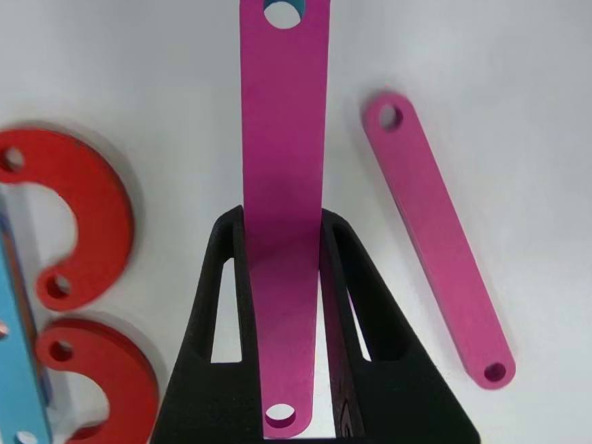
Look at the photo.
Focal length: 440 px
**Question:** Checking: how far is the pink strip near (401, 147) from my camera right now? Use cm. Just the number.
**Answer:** 15.9

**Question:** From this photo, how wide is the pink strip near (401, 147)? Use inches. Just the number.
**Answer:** 0.7

